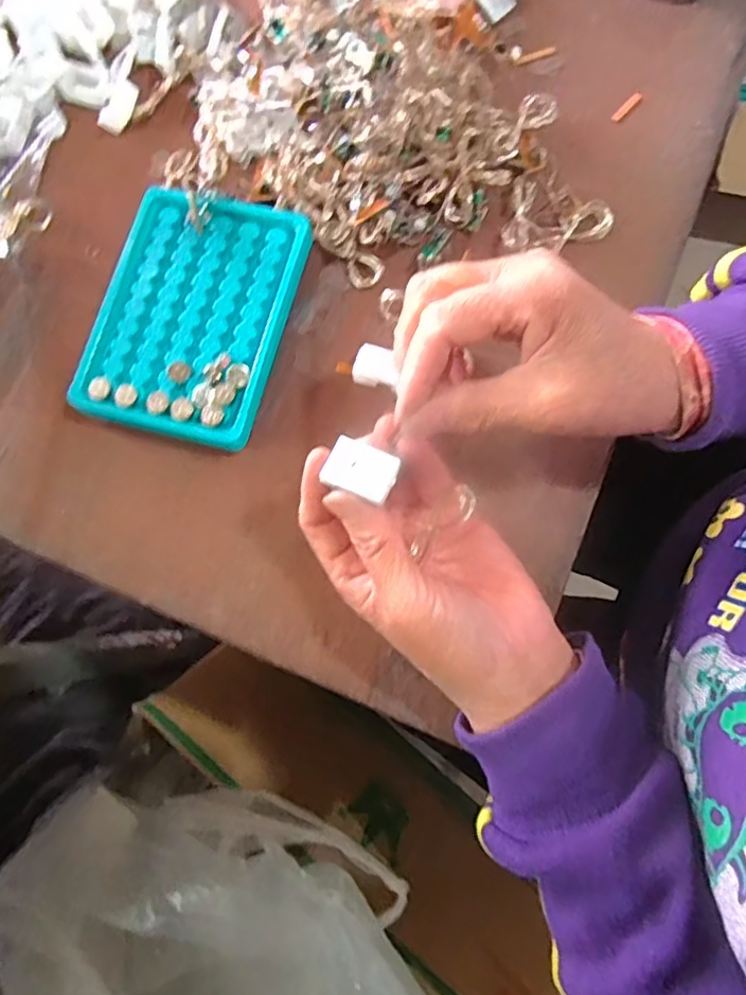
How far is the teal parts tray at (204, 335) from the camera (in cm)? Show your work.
Edges: (227, 198), (151, 433)
Physical size ≈ 13.5 cm
Size in pixels = √((227 - 151)² + (433 - 198)²) = 247 px
Focal length ≈ 610 px
Depth = focal length · physical size / size in pixels = 610 · 13.5 / 247 = 33.3 cm
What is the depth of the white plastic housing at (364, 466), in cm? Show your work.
Edges: (327, 456), (397, 480)
Physical size ≈ 2.9 cm
Size in pixels = √((397 - 327)² + (480 - 456)²) = 74 px
Depth = focal length · physical size / size in pixels = 610 · 2.9 / 74 = 23.9 cm
